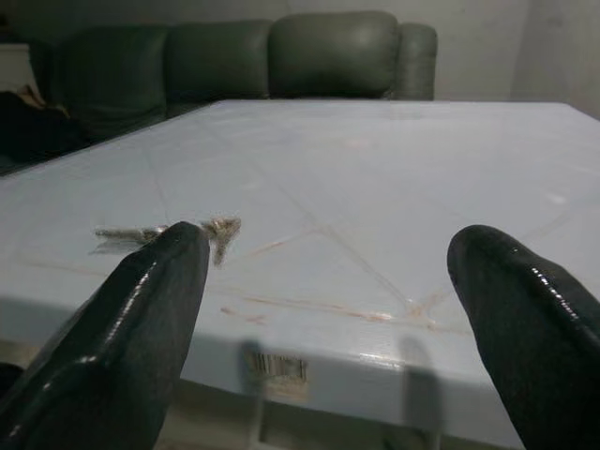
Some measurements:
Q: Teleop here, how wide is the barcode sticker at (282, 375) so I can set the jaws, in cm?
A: 2.8 centimeters
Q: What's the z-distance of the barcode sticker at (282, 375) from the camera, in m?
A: 0.178 meters
